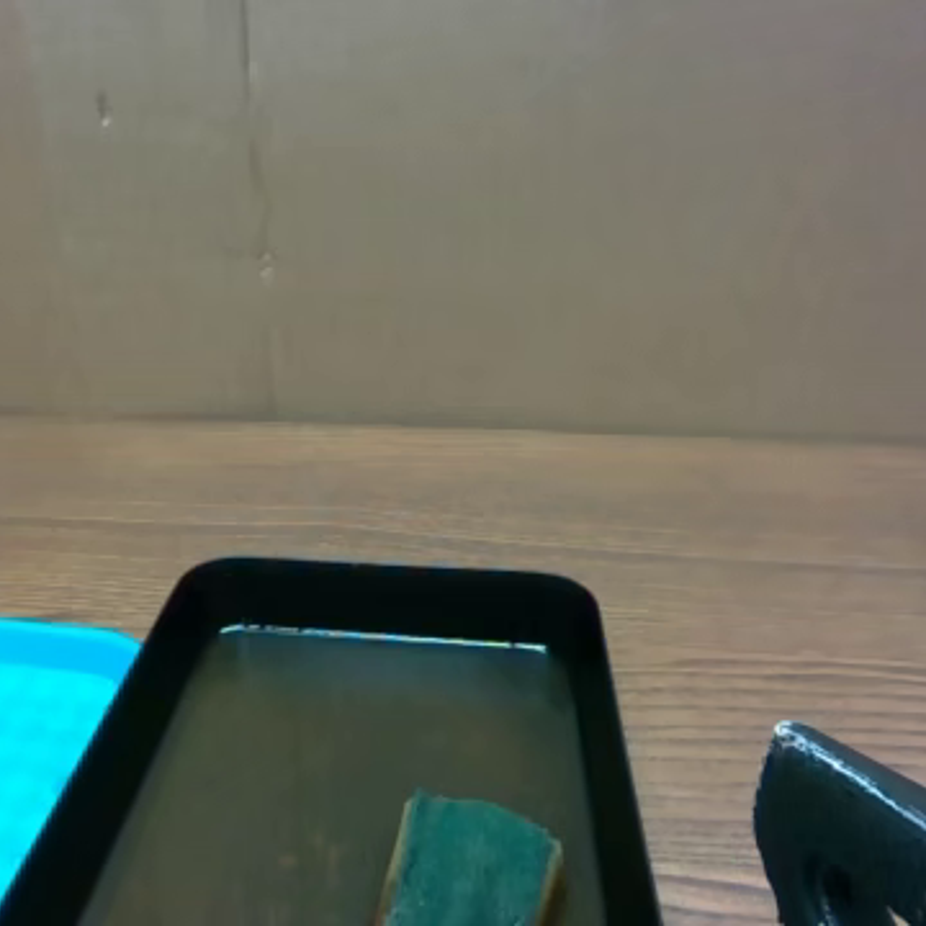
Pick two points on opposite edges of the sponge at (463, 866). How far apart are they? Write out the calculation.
Physical size: about 4.9 cm
Opposite edges: (395, 856), (555, 881)
Size in pixels = sqrt((555 - 395)^2 + (881 - 856)^2) = 162 px
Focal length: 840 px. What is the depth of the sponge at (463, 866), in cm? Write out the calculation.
Distance from the camera = focal length * physical size / size in pixels = 840 * 4.9 / 162 = 25.4 cm
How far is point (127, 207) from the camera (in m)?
0.583
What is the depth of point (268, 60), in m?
0.528
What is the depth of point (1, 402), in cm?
66.9
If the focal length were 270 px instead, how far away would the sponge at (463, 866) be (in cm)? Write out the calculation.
Distance from the camera = focal length * physical size / size in pixels = 270 * 4.9 / 162 = 8.2 cm
